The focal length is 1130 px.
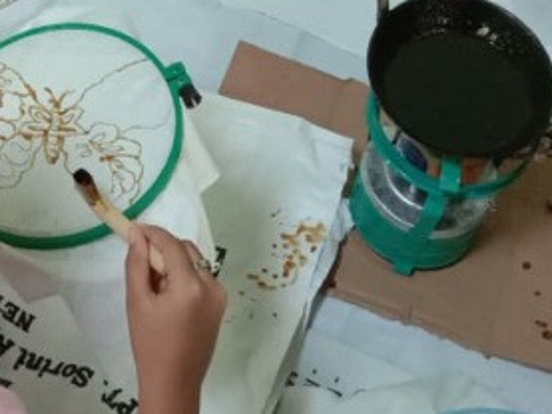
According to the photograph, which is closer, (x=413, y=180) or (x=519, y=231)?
(x=413, y=180)

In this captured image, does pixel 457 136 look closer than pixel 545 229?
Yes

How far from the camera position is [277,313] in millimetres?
871

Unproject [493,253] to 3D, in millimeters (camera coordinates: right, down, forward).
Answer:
(180, 39, 953)

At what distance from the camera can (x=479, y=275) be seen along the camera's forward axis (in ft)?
3.10

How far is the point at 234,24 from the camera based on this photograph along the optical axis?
1084 mm

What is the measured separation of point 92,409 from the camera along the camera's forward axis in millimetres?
781

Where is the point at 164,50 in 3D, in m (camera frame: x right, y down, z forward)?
(-0.11, -0.15, 1.07)

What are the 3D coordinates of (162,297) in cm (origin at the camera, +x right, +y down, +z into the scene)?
(-6, 5, 64)

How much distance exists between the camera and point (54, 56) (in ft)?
3.07

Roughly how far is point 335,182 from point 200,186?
0.41 feet

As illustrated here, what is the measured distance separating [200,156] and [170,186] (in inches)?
1.4

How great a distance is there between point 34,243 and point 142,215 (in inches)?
3.3

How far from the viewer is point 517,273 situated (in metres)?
0.95

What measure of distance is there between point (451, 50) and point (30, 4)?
17.4 inches

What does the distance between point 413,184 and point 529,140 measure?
0.29 ft

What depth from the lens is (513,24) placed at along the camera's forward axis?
841 millimetres

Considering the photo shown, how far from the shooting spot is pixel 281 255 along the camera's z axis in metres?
0.90

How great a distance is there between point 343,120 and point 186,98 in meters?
0.16

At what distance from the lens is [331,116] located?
1.02 m
